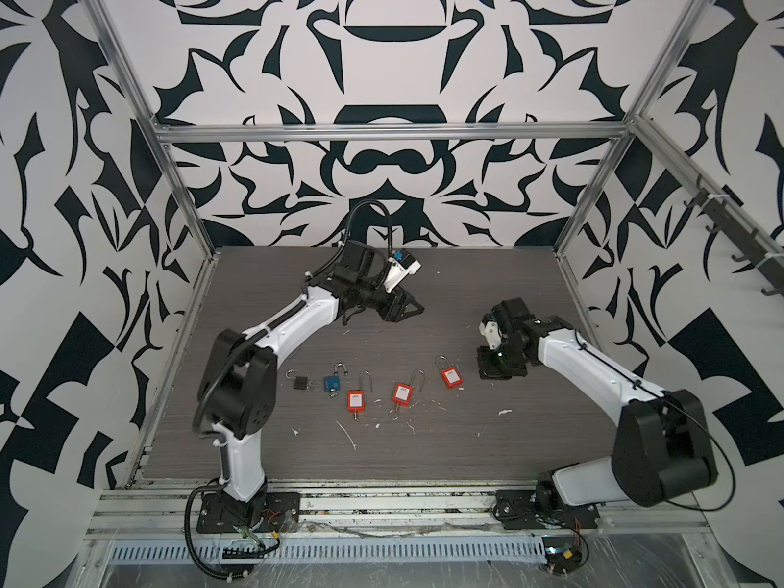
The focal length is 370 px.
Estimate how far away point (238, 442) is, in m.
0.54
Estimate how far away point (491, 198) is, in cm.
115.9
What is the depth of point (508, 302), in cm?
73.1
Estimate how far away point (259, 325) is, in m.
0.53
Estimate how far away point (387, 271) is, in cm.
75.6
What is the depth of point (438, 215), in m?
1.20
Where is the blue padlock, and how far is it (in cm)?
(333, 382), 92.7 cm
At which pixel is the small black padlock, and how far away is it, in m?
(298, 382), 0.940 m
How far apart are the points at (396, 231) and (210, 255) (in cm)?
63.9
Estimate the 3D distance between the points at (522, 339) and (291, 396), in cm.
57.5
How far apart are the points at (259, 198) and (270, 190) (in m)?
0.05
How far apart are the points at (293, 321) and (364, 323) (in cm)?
25.9
